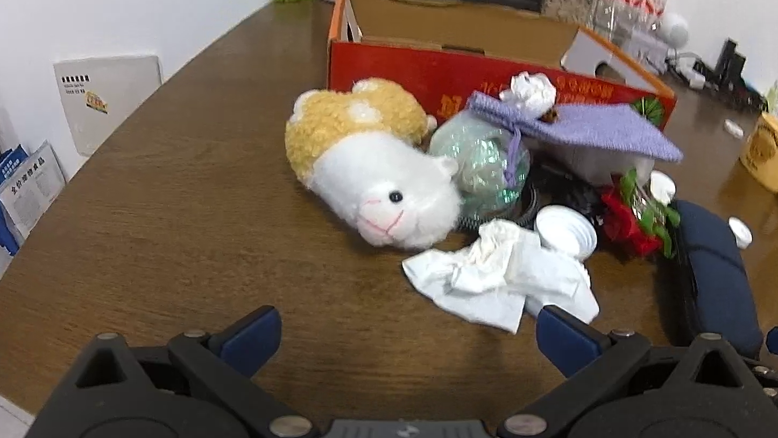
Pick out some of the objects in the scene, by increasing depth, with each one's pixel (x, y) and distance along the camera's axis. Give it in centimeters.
1. dark blue case: [716, 296], 18.7 cm
2. white crumpled tissue: [507, 271], 19.5 cm
3. plush stuffed animal: [355, 150], 20.8 cm
4. red artificial rose: [621, 225], 22.8 cm
5. purple cloth: [619, 127], 23.6 cm
6. white crumpled tissue: [534, 95], 25.7 cm
7. white bottle cap: [742, 234], 27.4 cm

